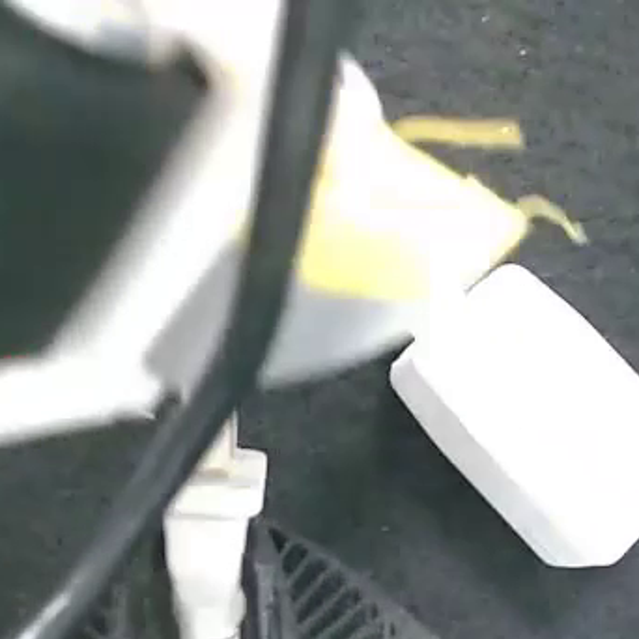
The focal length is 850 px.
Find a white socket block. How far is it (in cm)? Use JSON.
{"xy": [511, 382], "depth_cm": 13.9}
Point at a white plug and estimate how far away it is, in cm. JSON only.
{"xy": [212, 512], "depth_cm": 11.3}
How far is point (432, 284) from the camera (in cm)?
9.4
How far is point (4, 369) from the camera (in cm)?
7.3
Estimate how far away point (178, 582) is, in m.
0.116
